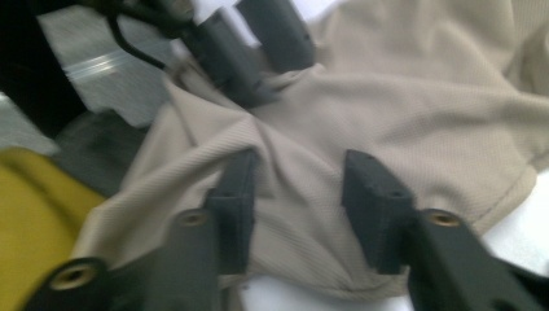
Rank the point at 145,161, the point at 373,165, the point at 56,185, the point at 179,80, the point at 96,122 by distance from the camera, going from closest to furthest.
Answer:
1. the point at 373,165
2. the point at 145,161
3. the point at 179,80
4. the point at 56,185
5. the point at 96,122

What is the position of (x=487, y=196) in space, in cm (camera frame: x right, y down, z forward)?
(7.0, 1.3, 9.1)

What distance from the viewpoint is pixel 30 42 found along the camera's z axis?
27.3cm

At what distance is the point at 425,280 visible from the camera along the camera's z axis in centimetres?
5.6

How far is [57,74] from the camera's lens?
312mm

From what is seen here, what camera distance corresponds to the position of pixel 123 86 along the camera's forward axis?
44.77 inches

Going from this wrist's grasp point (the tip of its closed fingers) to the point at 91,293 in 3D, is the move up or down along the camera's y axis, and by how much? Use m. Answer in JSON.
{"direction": "down", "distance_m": 0.019}

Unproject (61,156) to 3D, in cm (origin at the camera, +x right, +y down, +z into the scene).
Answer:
(-15.3, 0.1, 20.1)

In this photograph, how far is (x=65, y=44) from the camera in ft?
4.166

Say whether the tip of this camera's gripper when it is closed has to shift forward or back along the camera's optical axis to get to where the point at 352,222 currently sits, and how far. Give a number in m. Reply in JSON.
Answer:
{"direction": "back", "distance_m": 0.029}

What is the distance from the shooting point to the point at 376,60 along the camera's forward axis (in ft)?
0.453

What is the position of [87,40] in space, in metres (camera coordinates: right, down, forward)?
(-0.854, -0.523, 1.277)

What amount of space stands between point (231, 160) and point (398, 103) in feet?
0.216

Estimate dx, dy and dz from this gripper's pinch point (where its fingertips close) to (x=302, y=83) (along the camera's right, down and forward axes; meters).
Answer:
(0.003, -0.037, 0.008)

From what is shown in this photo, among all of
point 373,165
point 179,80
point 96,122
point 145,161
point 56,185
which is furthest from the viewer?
point 96,122

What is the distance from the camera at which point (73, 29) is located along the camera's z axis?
1318 millimetres

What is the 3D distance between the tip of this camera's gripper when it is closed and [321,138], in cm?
1.7

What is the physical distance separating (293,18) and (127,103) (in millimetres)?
1136

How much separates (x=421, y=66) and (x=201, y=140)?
10.6 cm

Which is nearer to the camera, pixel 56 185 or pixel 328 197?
pixel 328 197

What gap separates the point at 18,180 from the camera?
0.566 ft

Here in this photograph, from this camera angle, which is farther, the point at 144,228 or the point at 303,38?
the point at 303,38

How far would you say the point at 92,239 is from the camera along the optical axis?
3.57 inches

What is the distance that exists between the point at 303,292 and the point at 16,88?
376 millimetres

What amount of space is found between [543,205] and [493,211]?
0.026 metres

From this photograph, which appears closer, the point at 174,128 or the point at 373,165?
the point at 373,165

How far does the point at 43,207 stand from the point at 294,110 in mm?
159
